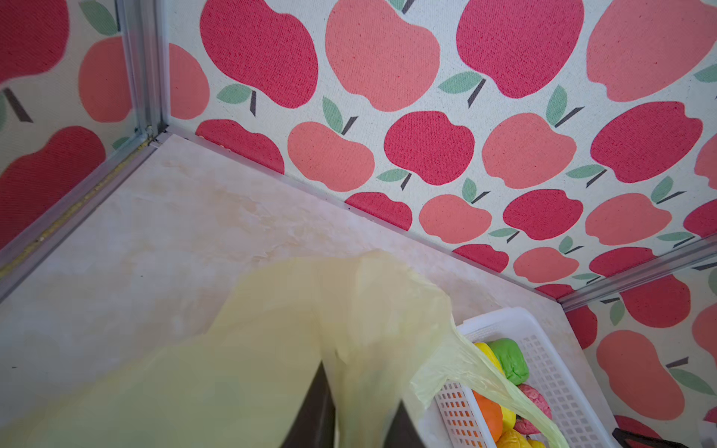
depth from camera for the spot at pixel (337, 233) Approximately 0.516 m.
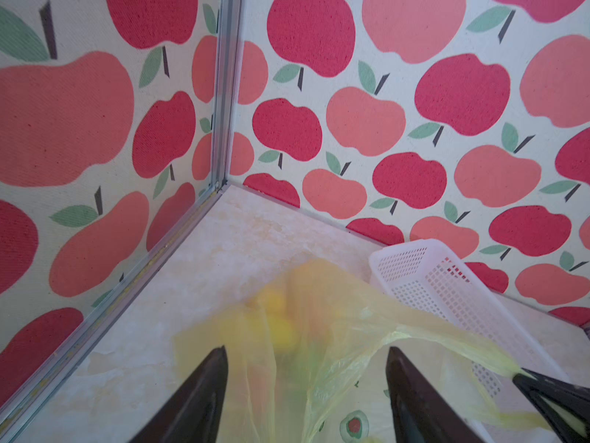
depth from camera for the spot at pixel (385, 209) Approximately 0.689 m.
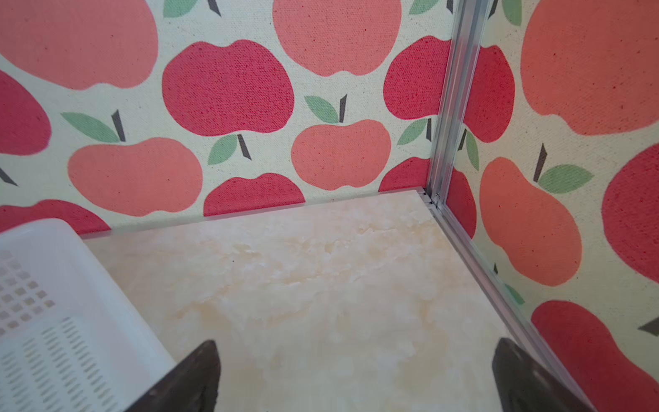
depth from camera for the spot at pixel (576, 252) Approximately 0.292 m.
